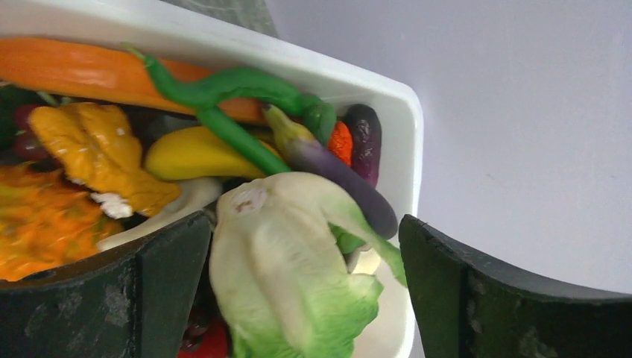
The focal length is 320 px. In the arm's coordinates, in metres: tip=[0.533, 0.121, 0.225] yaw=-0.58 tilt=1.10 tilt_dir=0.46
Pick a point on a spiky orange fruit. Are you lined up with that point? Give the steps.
Spiky orange fruit: at (56, 224)
Where the gripper would land, going straight down: (272, 214)
Offset right in the image ≈ -0.078 m
Offset up in the image ≈ -0.009 m
Image right, in the arm's axes = (cos(yaw), sin(yaw)) = (cos(-0.58), sin(-0.58)) = (0.836, -0.548)
Image up, in the arm's axes = (-sin(yaw), cos(yaw)) = (0.548, 0.836)
Move = offset right × image right + offset up × image up = -0.078 × (0.836, -0.548) + (-0.009) × (0.548, 0.836) = (-0.070, 0.035) m
New position = tip + move = (0.533, 0.121) + (-0.070, 0.035) = (0.463, 0.156) m
Length of the move = √((-0.070)² + 0.035²) = 0.078 m
Lined up (within 0.02 m)? 0.078 ≥ 0.02, so no
